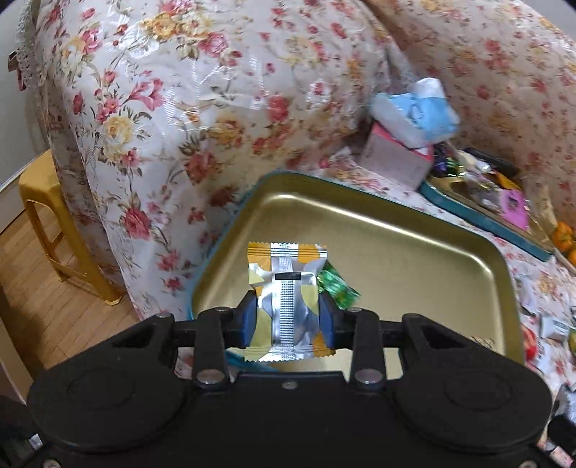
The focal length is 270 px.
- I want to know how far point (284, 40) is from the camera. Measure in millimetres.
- 202 millimetres, roughly.
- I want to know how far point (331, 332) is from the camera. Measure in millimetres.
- 100 millimetres, roughly.
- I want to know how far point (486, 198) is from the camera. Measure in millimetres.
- 314 millimetres, roughly.
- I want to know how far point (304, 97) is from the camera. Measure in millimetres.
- 224 millimetres, roughly.
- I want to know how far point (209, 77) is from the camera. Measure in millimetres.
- 159 millimetres, roughly.
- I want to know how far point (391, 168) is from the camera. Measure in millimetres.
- 365 millimetres, roughly.
